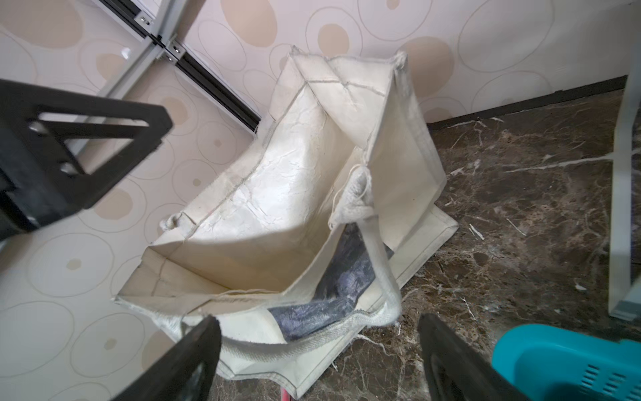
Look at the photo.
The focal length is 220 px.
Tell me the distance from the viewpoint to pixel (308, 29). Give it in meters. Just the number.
0.389

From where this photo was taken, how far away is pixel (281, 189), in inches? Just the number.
11.7

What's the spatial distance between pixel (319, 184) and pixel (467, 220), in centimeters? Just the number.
22.0

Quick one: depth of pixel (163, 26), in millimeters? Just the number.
441

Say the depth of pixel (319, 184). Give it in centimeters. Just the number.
30.3

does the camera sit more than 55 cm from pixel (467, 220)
Nope

